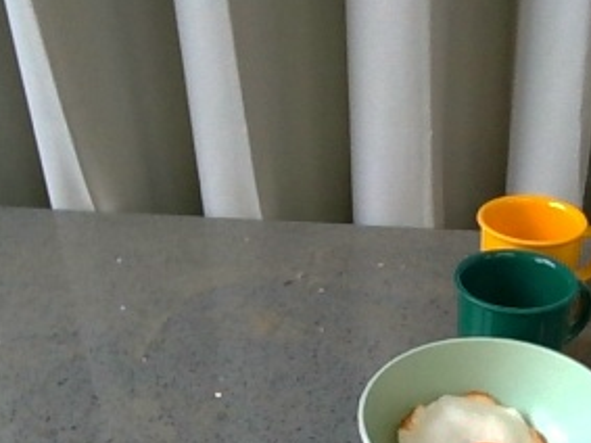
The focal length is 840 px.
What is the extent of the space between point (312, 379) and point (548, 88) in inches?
11.42

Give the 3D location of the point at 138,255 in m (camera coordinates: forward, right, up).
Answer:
(0.682, -0.122, -0.029)

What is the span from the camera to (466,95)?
660 mm

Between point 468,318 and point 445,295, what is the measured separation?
12.2cm

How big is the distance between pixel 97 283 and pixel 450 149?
0.29 meters

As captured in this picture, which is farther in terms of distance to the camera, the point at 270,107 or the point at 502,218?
the point at 270,107

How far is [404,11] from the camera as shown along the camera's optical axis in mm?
609

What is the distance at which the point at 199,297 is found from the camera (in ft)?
2.02

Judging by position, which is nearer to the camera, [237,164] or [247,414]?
[247,414]

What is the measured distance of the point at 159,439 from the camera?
1.543ft

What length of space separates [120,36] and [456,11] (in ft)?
0.88

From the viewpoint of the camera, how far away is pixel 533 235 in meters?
0.60

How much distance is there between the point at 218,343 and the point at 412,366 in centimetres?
17.0

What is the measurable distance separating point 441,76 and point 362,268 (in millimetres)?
156

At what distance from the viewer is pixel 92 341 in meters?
0.57

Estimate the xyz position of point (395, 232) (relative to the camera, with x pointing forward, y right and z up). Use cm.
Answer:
(69.6, 8.4, -1.0)

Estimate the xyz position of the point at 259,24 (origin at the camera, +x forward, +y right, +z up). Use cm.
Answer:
(65.1, -2.4, 14.5)

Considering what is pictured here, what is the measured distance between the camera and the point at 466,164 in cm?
69.0

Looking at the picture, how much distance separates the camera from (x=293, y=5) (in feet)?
2.18

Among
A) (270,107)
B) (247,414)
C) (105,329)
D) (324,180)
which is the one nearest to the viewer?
(247,414)

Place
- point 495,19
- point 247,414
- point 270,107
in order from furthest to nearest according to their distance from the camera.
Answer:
point 270,107
point 495,19
point 247,414

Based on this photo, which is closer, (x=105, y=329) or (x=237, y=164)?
(x=105, y=329)

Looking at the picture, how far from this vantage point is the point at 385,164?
26.88 inches
